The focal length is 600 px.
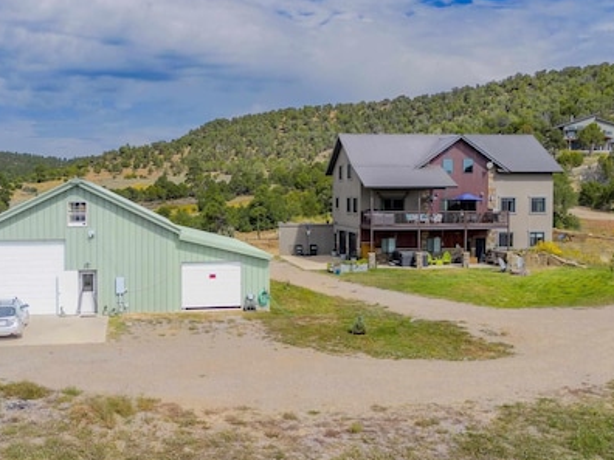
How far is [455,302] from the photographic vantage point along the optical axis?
2676 centimetres

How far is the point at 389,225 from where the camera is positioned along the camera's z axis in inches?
1486

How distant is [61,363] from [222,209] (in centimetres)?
3867

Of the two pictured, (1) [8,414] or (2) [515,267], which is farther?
(2) [515,267]

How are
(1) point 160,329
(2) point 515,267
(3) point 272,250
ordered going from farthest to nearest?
1. (3) point 272,250
2. (2) point 515,267
3. (1) point 160,329

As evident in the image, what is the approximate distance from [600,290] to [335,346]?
15697mm

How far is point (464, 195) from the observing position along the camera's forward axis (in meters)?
41.4

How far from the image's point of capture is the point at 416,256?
37518 millimetres

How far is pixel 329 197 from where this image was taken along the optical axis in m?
60.1

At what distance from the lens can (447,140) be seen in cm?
4214

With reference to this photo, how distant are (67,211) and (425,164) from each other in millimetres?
25854

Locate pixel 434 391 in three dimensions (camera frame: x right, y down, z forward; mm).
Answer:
(2955, 3775, 14541)

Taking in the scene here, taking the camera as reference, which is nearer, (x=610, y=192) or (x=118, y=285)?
(x=118, y=285)

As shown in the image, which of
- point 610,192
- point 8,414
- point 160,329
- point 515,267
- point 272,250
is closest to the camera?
point 8,414

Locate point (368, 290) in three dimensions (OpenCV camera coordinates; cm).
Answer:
(290, 292, 2952)

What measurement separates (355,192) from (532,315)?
18.1m

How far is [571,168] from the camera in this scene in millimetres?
69940

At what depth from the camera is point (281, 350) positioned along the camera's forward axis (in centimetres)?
1787

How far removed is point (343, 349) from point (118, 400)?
7597 mm

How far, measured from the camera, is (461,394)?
566 inches

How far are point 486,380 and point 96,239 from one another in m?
14.7

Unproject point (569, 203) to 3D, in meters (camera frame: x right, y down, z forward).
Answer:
(20.69, -2.13, 50.17)

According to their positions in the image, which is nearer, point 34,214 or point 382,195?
point 34,214
